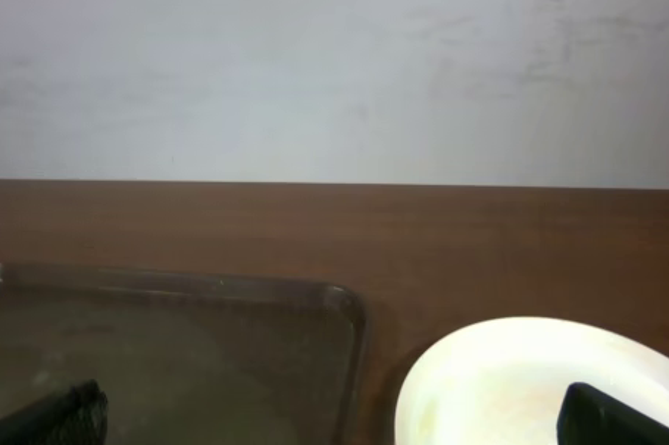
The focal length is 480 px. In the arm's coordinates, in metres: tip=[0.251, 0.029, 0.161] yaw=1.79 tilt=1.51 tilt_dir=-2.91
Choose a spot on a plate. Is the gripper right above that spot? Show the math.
Plate: pixel (488, 379)
Spot straight below the gripper: below the picture
Gap right in the picture ≈ 0.092 m
Gap up in the picture ≈ 0.160 m
Picture right, in the arm's axes = (cos(yaw), sin(yaw)) = (cos(1.79), sin(1.79)) = (-0.217, 0.976)
Picture up, in the arm's axes = (-sin(yaw), cos(yaw)) = (-0.976, -0.217)
Move = gap right * picture right + gap up * picture up = 0.092 * (-0.217, 0.976) + 0.160 * (-0.976, -0.217) = (-0.176, 0.055) m
Goal = tip + move = (0.251, 0.029) + (-0.176, 0.055) = (0.075, 0.084) m
Length of the move = sqrt((-0.176)^2 + 0.055^2) = 0.184 m
Lined up (within 0.02 m)? 0.184 >= 0.02, so no
